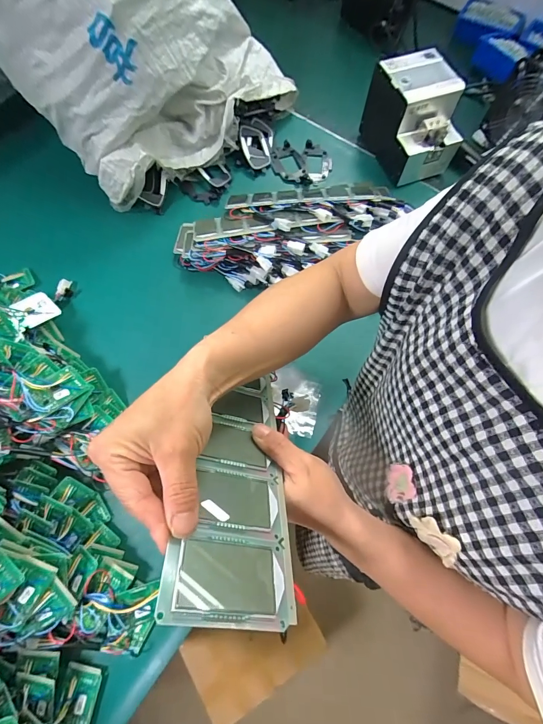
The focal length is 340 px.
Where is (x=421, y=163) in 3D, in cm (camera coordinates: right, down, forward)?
(30.7, -40.7, 68.8)

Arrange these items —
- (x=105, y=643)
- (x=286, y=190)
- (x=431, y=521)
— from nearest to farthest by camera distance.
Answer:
(x=431, y=521) < (x=105, y=643) < (x=286, y=190)

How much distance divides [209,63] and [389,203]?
424 millimetres

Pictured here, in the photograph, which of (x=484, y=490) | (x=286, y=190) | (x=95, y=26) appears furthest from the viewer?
(x=286, y=190)

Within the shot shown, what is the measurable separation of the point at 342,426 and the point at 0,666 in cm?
54.0

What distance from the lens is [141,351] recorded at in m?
0.620

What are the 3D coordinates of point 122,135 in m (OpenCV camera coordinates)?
(-0.276, -0.419, 0.623)

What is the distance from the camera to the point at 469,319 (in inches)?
8.90

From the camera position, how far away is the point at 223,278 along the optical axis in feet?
2.137

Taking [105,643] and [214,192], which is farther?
[214,192]

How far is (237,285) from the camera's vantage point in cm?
63.4

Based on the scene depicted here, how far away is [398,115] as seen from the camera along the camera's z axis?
0.637m

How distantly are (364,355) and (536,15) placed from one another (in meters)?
1.328

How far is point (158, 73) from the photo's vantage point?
1.853 ft

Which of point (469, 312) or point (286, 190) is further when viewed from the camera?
point (286, 190)

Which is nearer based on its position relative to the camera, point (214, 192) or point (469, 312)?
point (469, 312)

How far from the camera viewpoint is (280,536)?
9.10 inches

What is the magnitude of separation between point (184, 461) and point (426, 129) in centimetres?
77.8

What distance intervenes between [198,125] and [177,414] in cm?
69.7

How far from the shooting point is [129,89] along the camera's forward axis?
0.568 m

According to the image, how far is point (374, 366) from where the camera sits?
382mm

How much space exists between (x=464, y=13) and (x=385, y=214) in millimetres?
661

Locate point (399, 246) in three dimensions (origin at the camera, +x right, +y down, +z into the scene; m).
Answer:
(0.106, -0.096, 0.279)
